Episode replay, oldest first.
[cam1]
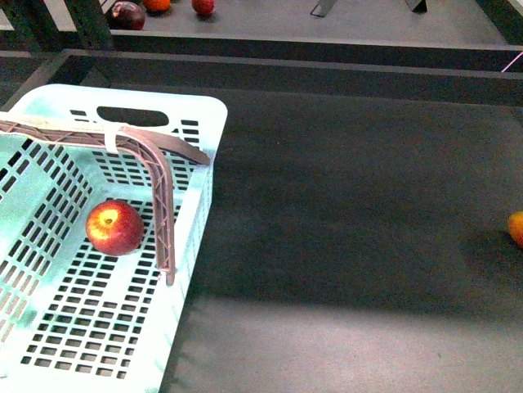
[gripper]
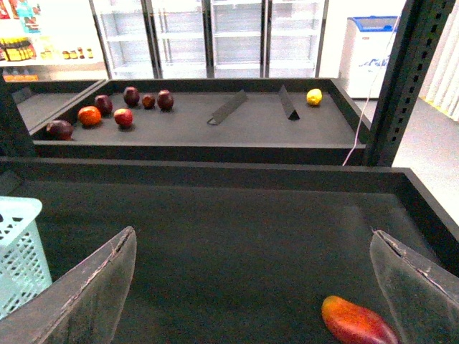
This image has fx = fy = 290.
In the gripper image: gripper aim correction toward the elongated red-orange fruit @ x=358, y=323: 19.2 centimeters right; 35.3 centimeters down
